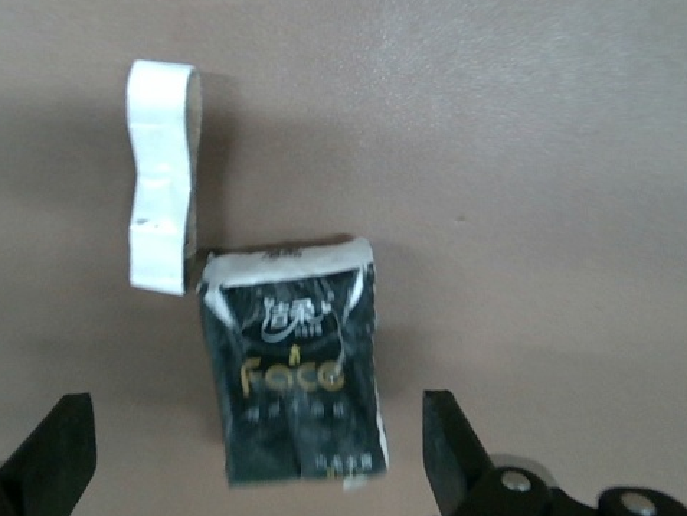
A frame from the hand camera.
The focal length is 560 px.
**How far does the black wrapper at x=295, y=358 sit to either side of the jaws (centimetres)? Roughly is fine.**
1 right

